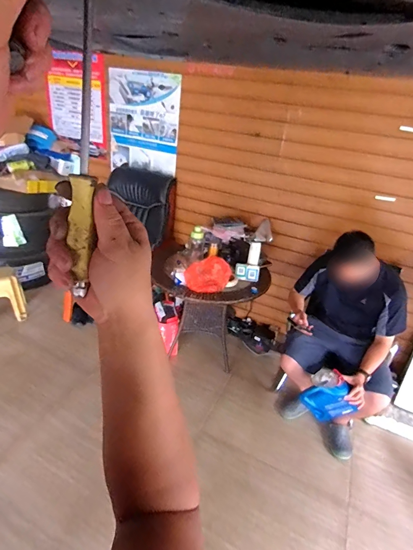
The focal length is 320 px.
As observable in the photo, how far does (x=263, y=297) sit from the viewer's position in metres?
2.759

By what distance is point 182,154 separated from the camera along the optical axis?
2449mm

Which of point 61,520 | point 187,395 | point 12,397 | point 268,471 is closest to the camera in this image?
point 61,520

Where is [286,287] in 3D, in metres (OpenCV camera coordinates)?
(0.651, 0.104, 2.581)

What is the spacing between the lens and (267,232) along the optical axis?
2.310 m

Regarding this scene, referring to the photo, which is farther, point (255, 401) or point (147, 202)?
point (147, 202)

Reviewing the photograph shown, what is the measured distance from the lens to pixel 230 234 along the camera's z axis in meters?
2.295

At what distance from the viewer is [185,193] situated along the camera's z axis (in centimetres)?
256.1

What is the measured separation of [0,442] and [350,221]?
8.025 ft

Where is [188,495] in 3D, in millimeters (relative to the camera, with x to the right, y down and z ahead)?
(-19, 228, 328)

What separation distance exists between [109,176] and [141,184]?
0.306 m

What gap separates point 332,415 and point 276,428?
1.184 ft

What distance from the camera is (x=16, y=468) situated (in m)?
1.609

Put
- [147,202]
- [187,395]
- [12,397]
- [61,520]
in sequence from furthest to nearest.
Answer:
[147,202] → [187,395] → [12,397] → [61,520]

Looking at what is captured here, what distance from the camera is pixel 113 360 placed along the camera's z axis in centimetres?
31.2

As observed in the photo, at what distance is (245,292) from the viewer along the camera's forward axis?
1.878 meters

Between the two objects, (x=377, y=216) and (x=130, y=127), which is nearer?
(x=377, y=216)

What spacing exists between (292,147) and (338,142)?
11.42 inches

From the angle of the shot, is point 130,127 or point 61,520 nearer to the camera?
point 61,520

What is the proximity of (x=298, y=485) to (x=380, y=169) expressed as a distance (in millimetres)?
1884

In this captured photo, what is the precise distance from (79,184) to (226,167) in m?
2.236

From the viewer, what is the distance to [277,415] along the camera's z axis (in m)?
2.025

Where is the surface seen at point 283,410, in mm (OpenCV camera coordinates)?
(502, 878, 2067)
